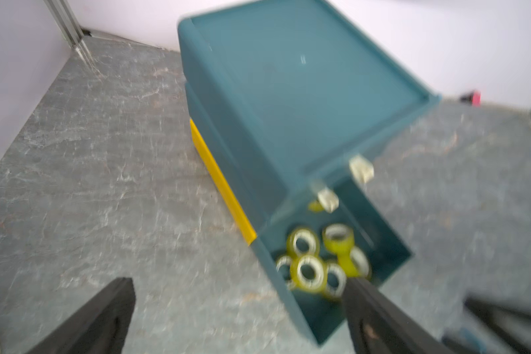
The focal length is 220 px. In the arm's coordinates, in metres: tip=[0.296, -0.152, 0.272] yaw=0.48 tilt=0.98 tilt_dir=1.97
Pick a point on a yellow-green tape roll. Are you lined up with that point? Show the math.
Yellow-green tape roll: at (303, 233)
Spot straight below the gripper: (213, 293)
Error right in the image: about 0.138 m
Error up in the image: about 0.077 m
Image right, in the arm's axes = (cos(yaw), sin(yaw)) = (cos(0.48), sin(0.48)) = (0.887, 0.462)
Image up, in the arm's axes = (-sin(yaw), cos(yaw)) = (-0.462, 0.887)
Move = error right * image right + error up * image up = 0.138 * (0.887, 0.462) + 0.077 * (-0.462, 0.887) = (0.087, 0.132) m
Target = tip + move = (0.296, -0.152) + (0.087, 0.132) = (0.383, -0.020) m
Length of the move = sqrt(0.087^2 + 0.132^2) = 0.158 m
Lined up (within 0.02 m)? 0.158 >= 0.02, so no
